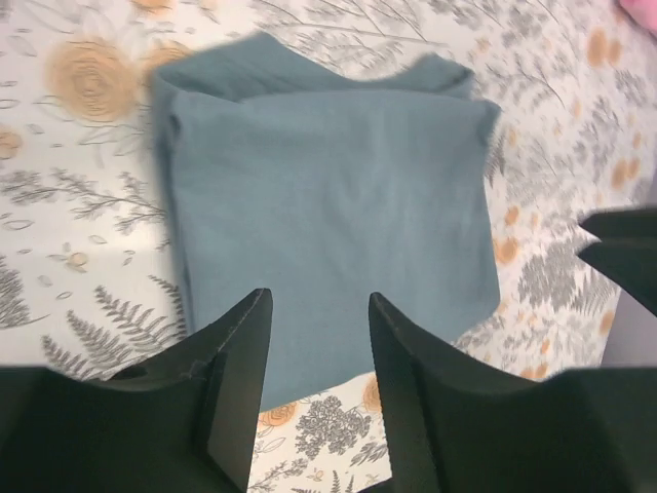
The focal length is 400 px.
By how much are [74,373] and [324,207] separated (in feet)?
0.592

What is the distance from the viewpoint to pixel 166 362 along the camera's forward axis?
80mm

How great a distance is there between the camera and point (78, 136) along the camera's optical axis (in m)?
0.204

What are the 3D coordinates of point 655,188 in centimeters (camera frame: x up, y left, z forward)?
(9.4, -50.8, 60.3)

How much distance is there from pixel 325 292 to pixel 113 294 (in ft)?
0.446

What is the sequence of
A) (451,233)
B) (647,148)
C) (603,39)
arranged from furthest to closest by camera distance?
(647,148)
(603,39)
(451,233)

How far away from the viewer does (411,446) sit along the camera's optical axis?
0.068 meters

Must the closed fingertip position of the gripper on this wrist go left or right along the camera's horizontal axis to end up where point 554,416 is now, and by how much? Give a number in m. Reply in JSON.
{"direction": "right", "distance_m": 0.021}

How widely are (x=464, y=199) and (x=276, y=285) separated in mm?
180

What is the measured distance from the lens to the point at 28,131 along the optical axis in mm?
193

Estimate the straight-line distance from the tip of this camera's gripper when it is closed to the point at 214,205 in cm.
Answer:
11.2

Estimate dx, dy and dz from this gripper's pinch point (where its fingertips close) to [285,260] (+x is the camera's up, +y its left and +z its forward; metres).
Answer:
(0.011, 0.021, 0.117)

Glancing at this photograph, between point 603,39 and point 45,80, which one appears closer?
point 45,80

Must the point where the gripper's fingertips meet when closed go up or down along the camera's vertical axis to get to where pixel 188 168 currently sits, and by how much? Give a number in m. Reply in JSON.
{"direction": "up", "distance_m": 0.062}

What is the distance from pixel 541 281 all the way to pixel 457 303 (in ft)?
0.651

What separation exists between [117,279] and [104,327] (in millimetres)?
29

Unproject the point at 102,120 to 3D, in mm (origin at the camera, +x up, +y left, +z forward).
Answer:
(68, 114, 208)

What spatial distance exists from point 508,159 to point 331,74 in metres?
0.221

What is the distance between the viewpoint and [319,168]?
0.860 ft

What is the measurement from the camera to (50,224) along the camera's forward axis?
0.207m

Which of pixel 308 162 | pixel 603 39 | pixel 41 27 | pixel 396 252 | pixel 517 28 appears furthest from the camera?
pixel 603 39

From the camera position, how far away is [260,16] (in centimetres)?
23.9

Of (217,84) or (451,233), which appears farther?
(451,233)

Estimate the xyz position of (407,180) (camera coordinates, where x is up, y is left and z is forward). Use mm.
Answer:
(53, -65, 303)

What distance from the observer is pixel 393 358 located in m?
0.084

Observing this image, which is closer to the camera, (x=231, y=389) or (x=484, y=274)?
(x=231, y=389)

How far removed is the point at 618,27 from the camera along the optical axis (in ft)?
1.464
